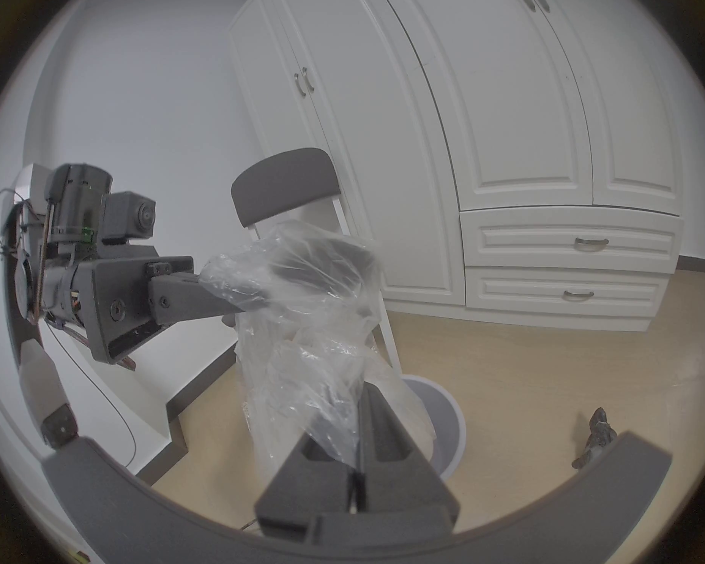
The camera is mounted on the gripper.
pixel (518, 194) camera range ... 40.7 centimeters
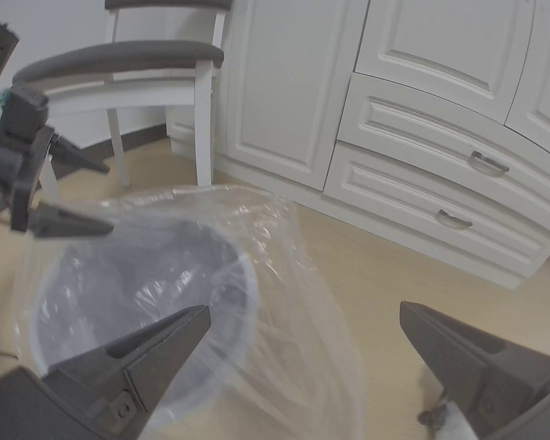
pixel (325, 58) camera range ... 42.7 centimeters
